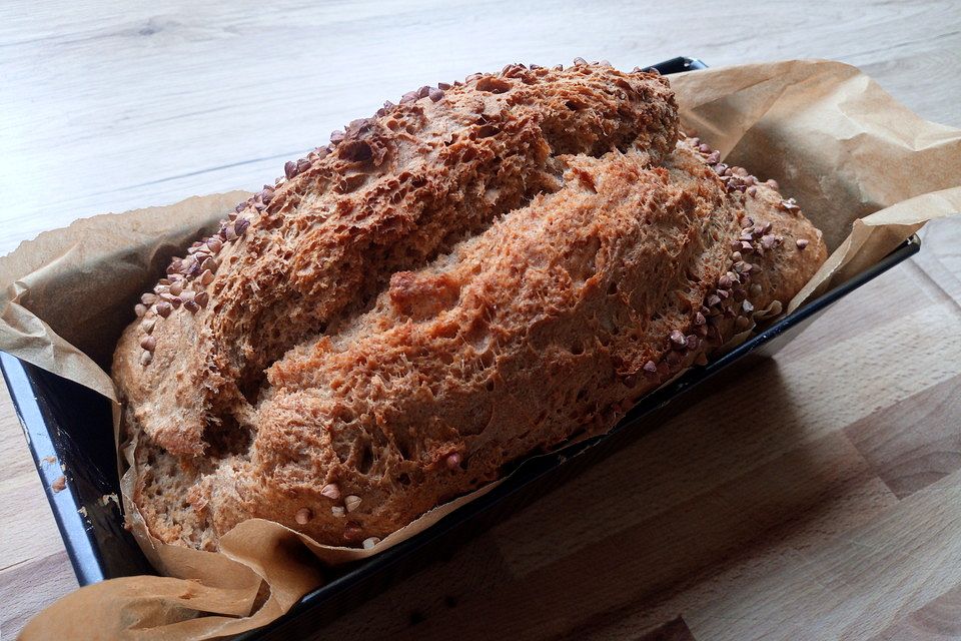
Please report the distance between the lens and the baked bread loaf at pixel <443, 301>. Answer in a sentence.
That's 41.7 cm.

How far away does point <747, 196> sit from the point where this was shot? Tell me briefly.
About 49.3 cm.

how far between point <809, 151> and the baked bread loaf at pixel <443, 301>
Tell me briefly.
About 19.5 cm, straight-line.

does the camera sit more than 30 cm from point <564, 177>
yes

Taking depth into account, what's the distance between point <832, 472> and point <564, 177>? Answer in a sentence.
My estimate is 16.1 cm.

